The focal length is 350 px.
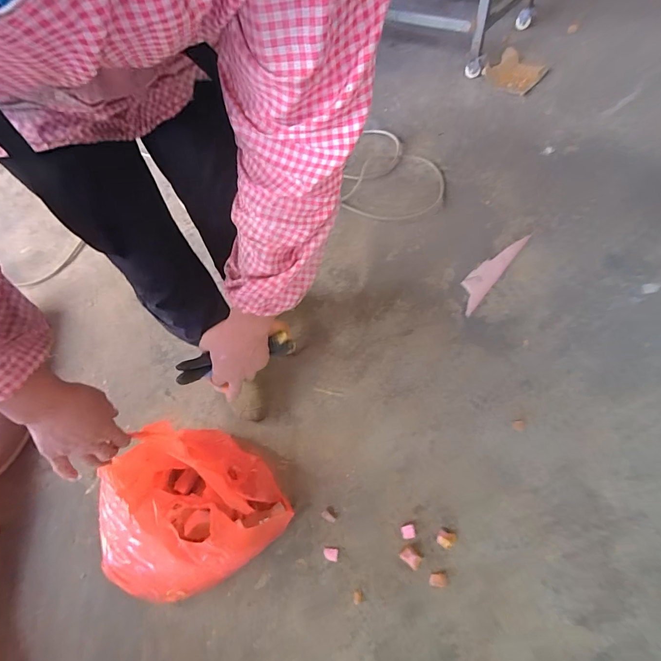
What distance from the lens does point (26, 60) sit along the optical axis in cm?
19.9

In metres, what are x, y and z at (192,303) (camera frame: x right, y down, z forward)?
(-0.263, -0.052, 0.665)

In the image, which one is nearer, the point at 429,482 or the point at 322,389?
the point at 429,482

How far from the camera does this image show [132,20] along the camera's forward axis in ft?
0.668

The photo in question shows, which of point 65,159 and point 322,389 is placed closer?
point 65,159

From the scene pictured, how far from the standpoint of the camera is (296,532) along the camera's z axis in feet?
2.415

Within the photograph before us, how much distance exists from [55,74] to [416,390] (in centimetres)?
81.3

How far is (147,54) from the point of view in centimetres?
24.8

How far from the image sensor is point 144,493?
1.891 ft

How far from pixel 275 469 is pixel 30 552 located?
1.757 feet

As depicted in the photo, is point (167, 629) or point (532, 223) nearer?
point (167, 629)

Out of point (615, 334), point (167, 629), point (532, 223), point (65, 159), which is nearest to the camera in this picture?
point (65, 159)

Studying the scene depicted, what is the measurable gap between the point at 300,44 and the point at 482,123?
1520 millimetres

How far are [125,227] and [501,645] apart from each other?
0.931 meters

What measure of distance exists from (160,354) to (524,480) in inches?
36.86

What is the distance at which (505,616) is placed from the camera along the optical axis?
646 millimetres

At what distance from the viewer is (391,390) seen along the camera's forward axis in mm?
876

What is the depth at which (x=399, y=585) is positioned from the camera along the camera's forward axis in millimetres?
679

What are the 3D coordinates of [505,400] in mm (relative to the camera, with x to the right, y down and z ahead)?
(409, 164, 825)

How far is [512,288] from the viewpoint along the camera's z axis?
3.279ft

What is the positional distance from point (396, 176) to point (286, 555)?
4.044 feet

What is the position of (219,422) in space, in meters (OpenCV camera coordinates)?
(-0.277, 0.229, 0.877)

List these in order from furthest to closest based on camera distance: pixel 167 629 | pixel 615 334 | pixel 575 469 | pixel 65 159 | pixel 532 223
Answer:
pixel 532 223
pixel 615 334
pixel 575 469
pixel 167 629
pixel 65 159
